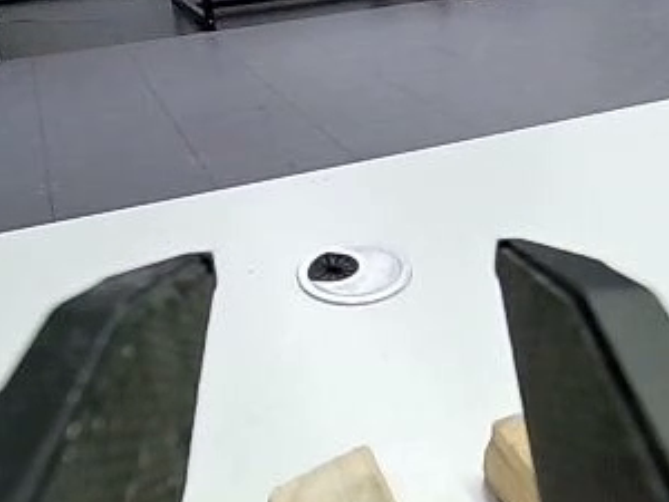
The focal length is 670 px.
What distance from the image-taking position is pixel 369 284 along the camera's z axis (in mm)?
368

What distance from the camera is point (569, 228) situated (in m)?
0.419

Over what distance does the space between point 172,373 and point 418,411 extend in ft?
0.704

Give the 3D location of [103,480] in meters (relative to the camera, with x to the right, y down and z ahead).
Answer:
(-0.022, 0.022, 0.064)

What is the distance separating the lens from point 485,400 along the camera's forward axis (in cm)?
29.0

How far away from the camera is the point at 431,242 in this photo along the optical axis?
1.329 ft

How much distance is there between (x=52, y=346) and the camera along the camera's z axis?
66 millimetres

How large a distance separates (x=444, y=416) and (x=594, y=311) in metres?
0.219

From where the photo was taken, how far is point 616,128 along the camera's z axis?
544mm

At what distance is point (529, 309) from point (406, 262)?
0.982 ft

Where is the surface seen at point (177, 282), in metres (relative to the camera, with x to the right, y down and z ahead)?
(-0.020, 0.004, 0.085)

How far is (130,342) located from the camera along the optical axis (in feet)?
0.232

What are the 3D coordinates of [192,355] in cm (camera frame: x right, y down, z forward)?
(-1.9, 1.4, 9.1)

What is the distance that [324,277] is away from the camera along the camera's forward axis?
0.371 meters

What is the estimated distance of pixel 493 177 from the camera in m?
0.477
